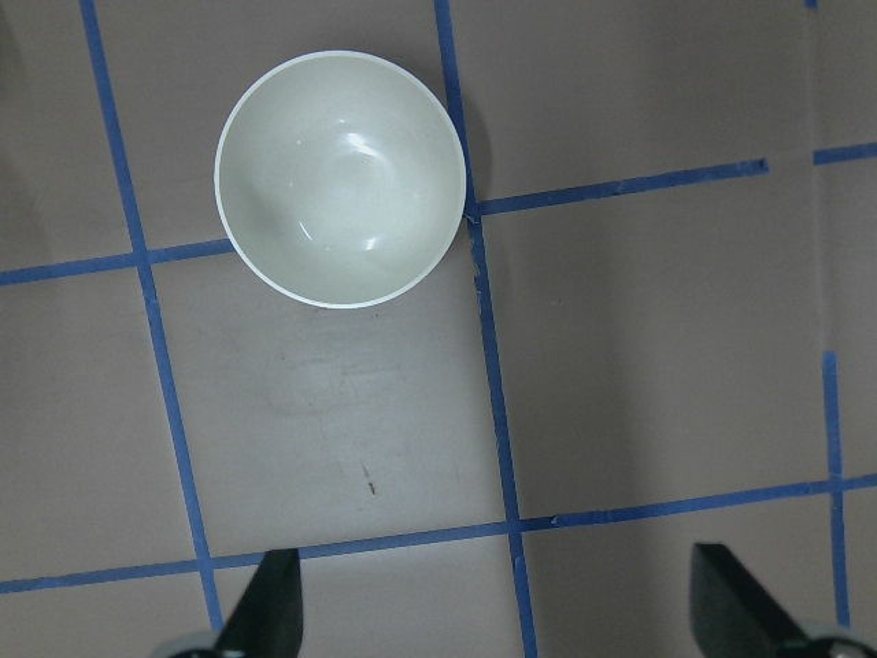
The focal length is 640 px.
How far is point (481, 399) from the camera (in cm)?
46.7
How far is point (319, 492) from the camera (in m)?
0.481
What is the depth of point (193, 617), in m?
0.498
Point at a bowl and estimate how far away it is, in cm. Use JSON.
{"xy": [339, 172], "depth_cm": 44.8}
